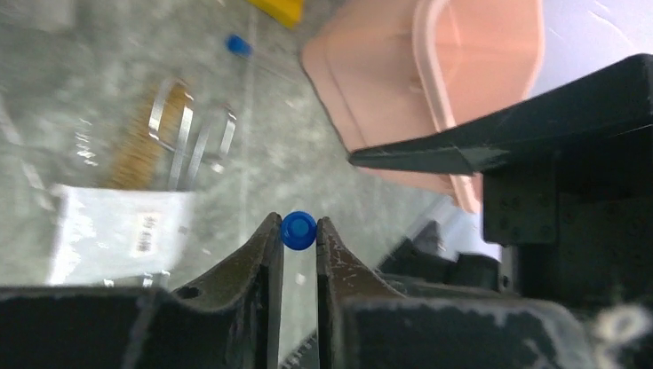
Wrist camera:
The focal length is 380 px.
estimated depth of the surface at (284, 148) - 36.4 centimetres.
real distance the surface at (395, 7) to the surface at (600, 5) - 43.4 centimetres.
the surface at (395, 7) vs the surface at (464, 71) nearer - The surface at (395, 7).
